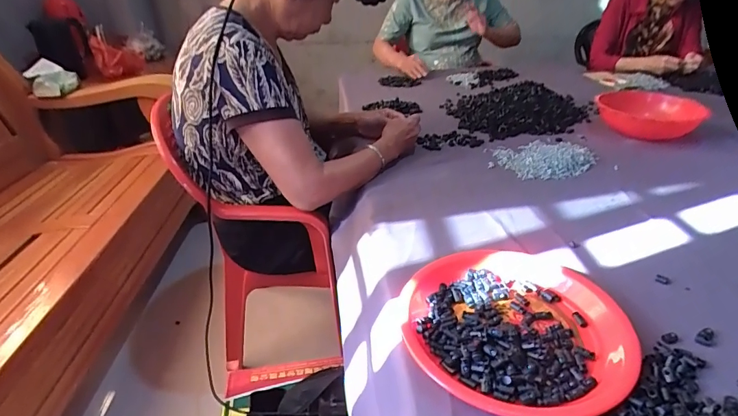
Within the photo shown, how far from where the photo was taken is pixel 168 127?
35.38 inches

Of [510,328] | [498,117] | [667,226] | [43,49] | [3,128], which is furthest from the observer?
[43,49]

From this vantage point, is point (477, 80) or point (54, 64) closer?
point (477, 80)

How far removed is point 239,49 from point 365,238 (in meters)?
0.401

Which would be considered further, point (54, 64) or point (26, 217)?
point (54, 64)

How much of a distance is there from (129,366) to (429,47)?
4.939ft

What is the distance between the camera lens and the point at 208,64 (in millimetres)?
786

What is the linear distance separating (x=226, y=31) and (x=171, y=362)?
0.918 metres

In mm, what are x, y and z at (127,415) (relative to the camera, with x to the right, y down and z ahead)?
(-602, 518, 1084)

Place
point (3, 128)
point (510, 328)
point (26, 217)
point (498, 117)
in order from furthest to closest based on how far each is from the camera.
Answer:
point (3, 128) → point (26, 217) → point (498, 117) → point (510, 328)

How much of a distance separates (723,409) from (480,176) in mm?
569

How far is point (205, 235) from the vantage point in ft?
5.584

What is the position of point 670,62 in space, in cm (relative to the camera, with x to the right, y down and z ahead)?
(111.2, -53.8, 160.2)

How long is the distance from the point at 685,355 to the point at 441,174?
52.8 cm

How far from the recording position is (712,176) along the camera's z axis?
2.833ft

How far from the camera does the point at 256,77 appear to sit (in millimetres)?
755

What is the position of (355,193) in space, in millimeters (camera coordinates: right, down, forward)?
(-27, -29, 867)

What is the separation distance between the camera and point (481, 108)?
120.8 cm

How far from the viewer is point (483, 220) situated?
757 mm

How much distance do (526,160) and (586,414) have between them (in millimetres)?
619

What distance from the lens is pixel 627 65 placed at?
1690 mm

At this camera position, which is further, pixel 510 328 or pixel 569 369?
pixel 510 328

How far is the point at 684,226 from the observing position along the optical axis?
2.372 ft
